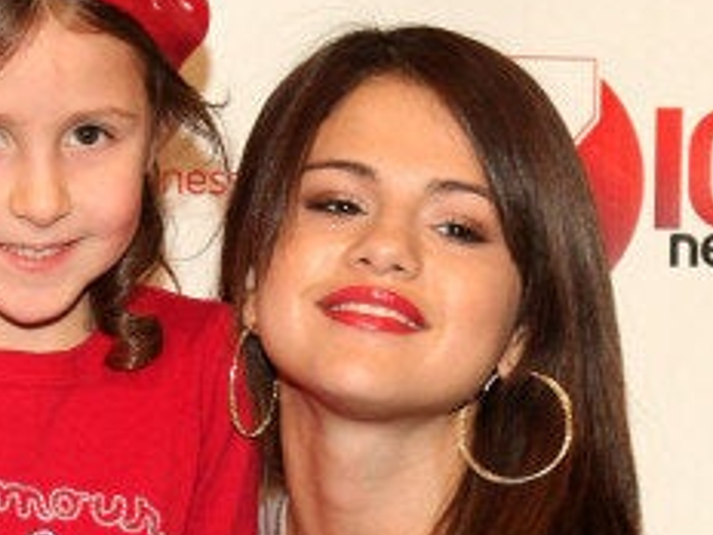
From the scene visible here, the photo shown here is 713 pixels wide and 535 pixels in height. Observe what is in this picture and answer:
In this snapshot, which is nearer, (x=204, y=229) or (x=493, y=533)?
(x=493, y=533)

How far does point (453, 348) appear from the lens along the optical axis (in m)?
1.53

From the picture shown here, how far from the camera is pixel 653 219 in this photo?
2.00m

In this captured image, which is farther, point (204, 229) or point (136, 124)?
point (204, 229)

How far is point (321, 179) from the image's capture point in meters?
1.56

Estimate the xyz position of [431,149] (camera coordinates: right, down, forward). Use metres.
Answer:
(0.05, -0.08, 1.53)

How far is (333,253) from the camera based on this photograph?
1526mm

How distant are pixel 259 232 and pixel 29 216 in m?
0.24

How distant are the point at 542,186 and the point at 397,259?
12cm

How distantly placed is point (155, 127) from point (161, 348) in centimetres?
16

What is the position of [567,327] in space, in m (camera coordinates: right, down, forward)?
(0.15, 0.04, 1.57)

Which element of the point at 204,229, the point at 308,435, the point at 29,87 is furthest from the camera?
the point at 204,229

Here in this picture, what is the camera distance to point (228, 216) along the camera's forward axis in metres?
1.64

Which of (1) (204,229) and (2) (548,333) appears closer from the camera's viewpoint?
(2) (548,333)

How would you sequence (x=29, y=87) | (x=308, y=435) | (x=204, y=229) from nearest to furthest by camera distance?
(x=29, y=87), (x=308, y=435), (x=204, y=229)

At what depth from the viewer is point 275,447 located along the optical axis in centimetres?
170

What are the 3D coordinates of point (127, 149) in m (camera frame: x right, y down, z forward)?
(-0.15, -0.08, 1.44)

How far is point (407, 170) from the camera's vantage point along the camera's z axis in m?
1.53

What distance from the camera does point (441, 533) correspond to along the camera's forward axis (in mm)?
1644

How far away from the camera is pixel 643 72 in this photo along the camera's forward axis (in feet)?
6.54

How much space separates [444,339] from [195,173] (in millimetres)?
479

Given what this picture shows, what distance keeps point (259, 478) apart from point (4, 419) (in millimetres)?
269

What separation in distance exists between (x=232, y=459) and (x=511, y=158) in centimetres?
29
